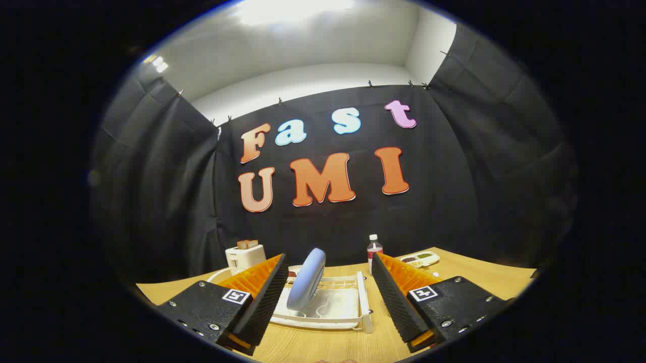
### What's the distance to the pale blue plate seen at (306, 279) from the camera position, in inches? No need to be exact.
10 in from the camera.

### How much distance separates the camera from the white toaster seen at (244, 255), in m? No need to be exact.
0.54 m.

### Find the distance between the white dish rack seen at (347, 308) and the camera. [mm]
Roughly 301 mm.

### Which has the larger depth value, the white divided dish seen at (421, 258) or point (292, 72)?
Probably point (292, 72).

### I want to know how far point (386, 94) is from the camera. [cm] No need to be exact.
Around 100 cm.

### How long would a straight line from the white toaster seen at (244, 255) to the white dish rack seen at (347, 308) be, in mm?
Best guess: 448 mm.

